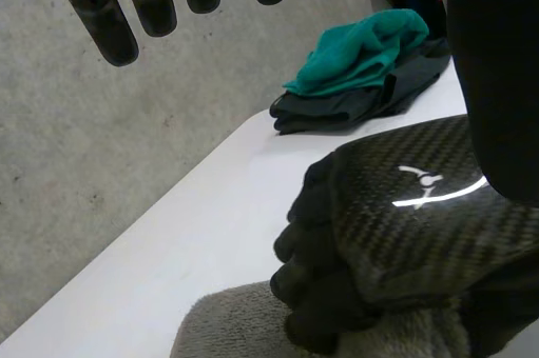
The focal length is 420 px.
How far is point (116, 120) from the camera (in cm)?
72.0
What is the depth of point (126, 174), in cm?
71.8
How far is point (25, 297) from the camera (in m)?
0.572
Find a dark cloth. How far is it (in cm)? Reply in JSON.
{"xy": [341, 111], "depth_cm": 59.1}
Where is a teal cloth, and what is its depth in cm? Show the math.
Position in the image: (355, 55)
Endpoints: (296, 77), (427, 33)
Size in the image = √((427 − 296)² + (77 − 33)²) = 138 px
True size ≈ 22.0 cm
Distance = focal length × true size / size in the image = 420 × 22.0 / 138 = 67.0 cm
